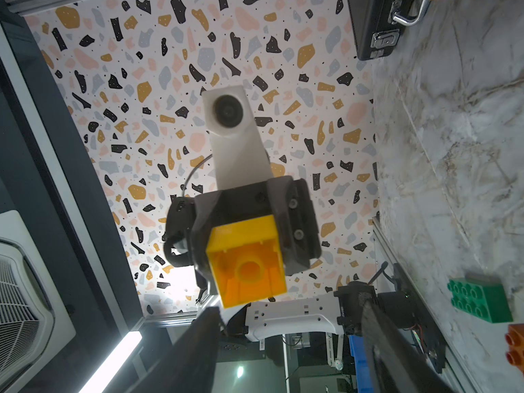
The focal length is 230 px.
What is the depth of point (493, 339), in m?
0.248
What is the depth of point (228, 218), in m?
0.171
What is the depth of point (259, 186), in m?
0.174
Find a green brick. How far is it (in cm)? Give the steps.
Pixel: (479, 297)
Edges: (477, 317), (483, 281)
Span in pixels = √((483 − 477)² + (317 − 281)²) = 36 px
Real span ≈ 3.5 cm
Depth = focal length × real span / span in pixels = 230 × 3.5 / 36 = 22.4 cm
